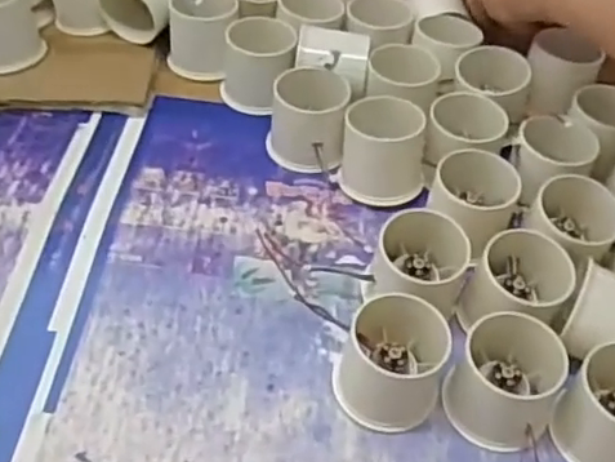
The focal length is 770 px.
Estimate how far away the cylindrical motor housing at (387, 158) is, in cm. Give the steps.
Edges: (382, 96), (382, 208)
True span ≈ 7.2 cm
Span in the image = 208 − 96 = 112 px
Distance from the camera = focal length × true span ÷ span in the image = 770 × 7.2 ÷ 112 = 49.5 cm
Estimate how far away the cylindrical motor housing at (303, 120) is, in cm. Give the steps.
Edges: (308, 67), (308, 174)
True span ≈ 7.2 cm
Span in the image = 174 − 67 = 107 px
Distance from the camera = focal length × true span ÷ span in the image = 770 × 7.2 ÷ 107 = 51.8 cm
